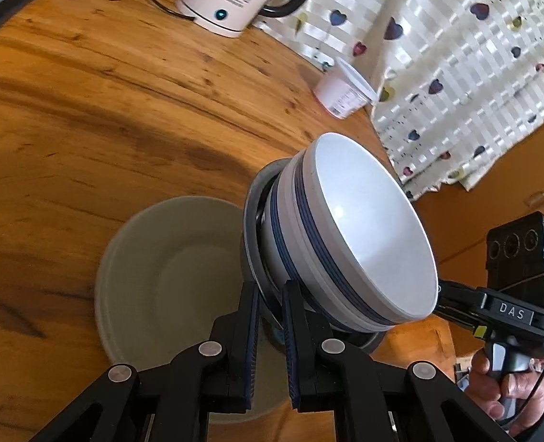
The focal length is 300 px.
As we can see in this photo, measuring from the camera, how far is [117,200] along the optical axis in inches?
7.55

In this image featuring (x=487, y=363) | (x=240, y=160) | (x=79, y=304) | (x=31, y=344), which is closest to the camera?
(x=31, y=344)

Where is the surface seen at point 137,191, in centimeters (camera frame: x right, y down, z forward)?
(-10.2, -2.2, 20.6)

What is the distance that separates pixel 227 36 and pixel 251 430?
1.798ft

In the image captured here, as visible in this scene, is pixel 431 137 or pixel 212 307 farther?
pixel 431 137

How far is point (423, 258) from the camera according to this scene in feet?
0.557

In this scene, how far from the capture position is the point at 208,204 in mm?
202

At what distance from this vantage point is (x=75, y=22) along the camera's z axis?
0.753 feet

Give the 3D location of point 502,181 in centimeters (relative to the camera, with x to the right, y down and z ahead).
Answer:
(92.2, -15.2, 90.5)

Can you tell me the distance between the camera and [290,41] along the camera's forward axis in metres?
0.632

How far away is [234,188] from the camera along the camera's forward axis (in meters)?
0.276

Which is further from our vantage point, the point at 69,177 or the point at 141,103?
the point at 141,103

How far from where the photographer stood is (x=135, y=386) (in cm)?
6.3

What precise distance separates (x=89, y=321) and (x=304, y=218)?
0.137 metres

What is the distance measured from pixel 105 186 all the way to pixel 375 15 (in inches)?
30.20

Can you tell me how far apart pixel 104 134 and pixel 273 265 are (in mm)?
179

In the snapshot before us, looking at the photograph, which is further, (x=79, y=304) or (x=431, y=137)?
(x=431, y=137)

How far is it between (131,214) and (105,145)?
6.5 centimetres

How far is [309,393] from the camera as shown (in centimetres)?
6.8

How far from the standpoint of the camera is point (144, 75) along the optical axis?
267 millimetres

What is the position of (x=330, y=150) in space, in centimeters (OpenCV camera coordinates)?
(3.2, -3.8, 15.6)

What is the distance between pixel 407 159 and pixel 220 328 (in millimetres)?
1183

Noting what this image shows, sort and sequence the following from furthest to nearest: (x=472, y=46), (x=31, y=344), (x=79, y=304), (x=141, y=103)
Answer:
(x=472, y=46), (x=141, y=103), (x=79, y=304), (x=31, y=344)
